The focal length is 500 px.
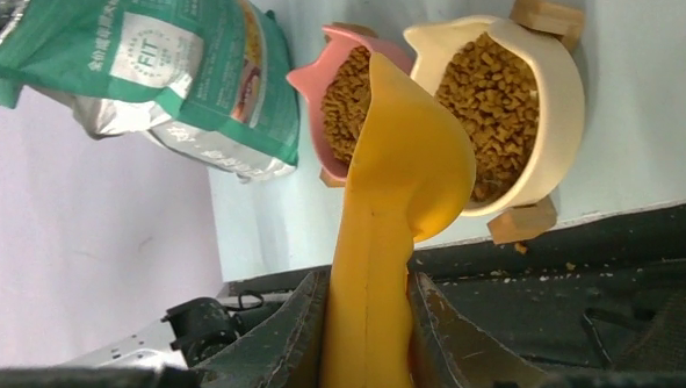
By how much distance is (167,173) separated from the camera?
977 mm

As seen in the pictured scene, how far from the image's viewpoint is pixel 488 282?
367 millimetres

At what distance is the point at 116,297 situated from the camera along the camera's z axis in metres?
0.887

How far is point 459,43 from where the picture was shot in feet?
1.140

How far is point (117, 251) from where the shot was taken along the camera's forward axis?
90.4 cm

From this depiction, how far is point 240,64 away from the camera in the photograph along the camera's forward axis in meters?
0.505

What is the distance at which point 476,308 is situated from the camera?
14.92 inches

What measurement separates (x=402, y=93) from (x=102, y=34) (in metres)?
0.298

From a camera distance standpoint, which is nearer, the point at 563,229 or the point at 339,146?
the point at 563,229

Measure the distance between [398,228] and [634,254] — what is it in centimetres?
21.8

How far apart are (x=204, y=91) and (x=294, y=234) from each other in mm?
253

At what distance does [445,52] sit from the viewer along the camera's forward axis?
355 mm

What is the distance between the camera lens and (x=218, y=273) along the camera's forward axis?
38.96 inches

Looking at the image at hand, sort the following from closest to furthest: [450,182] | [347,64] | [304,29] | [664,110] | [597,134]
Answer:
[450,182], [664,110], [597,134], [347,64], [304,29]

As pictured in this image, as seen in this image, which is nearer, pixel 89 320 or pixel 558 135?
pixel 558 135

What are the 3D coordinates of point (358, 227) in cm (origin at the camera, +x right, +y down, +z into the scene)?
(0.4, 0.9, 13.9)

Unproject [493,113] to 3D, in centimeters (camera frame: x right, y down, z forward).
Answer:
(9.8, -5.2, 32.2)

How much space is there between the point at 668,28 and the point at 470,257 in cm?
20.8

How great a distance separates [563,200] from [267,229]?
0.493 m

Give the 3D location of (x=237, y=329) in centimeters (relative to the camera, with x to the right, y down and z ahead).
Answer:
(-13.5, 17.5, 64.3)

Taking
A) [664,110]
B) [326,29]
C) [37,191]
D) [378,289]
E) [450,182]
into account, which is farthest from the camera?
[37,191]

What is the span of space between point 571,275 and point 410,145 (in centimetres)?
20.5

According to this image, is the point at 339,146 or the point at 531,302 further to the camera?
the point at 339,146
